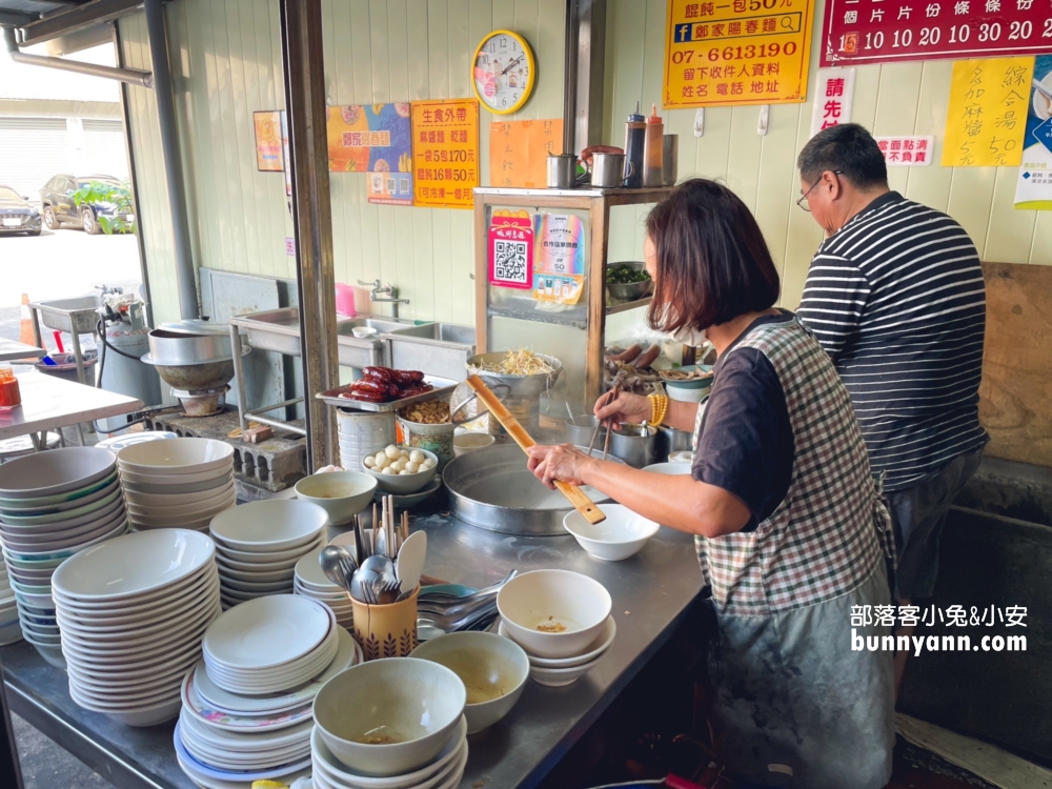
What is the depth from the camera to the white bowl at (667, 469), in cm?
222.9
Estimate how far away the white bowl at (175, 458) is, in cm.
161.1
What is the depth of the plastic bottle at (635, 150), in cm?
276.0
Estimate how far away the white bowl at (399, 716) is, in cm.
111.3
